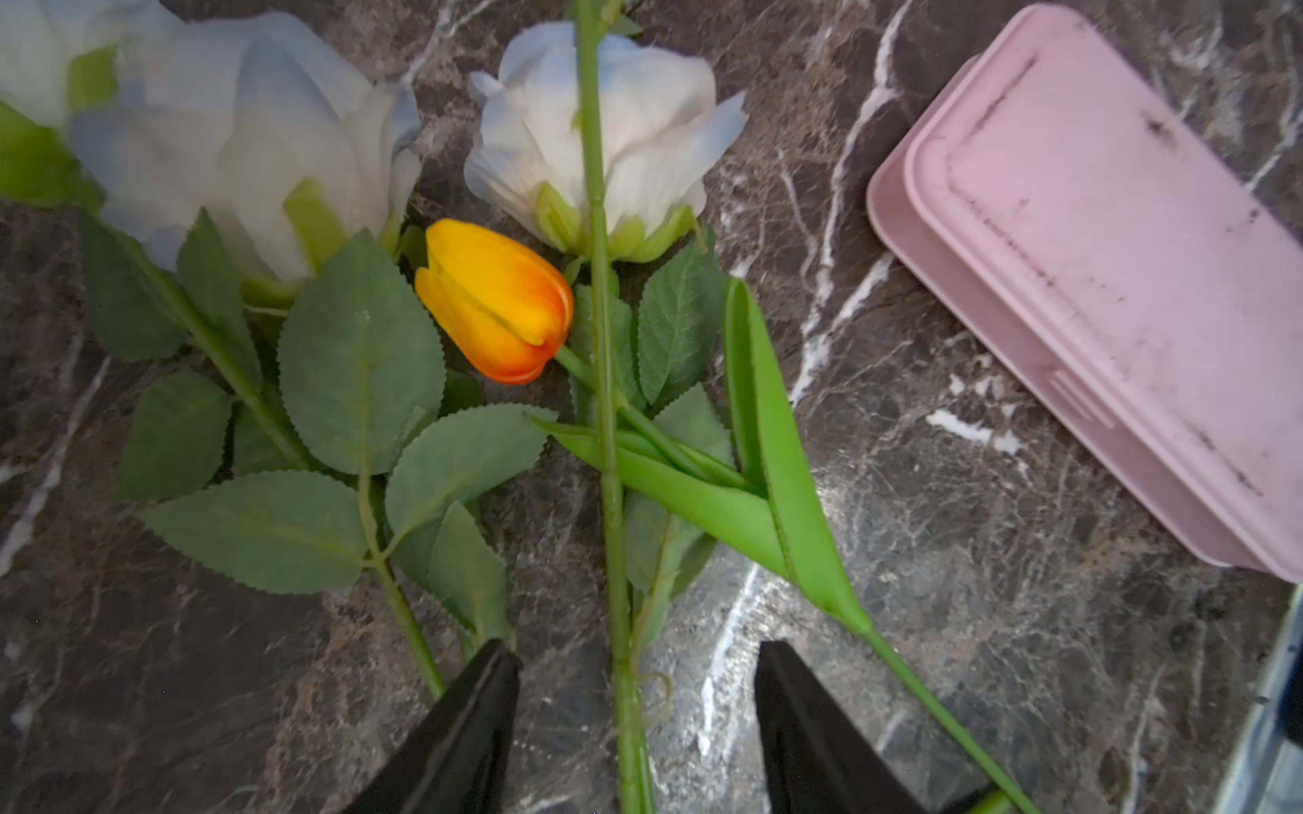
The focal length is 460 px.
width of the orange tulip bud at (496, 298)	4.1 centimetres
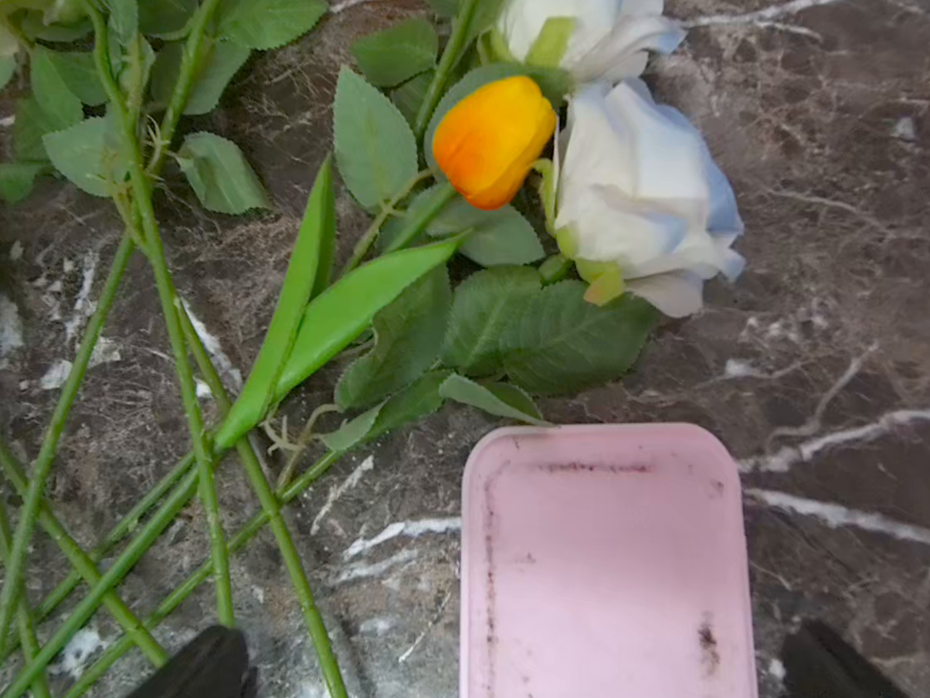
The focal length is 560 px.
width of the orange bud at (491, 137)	3.4 centimetres
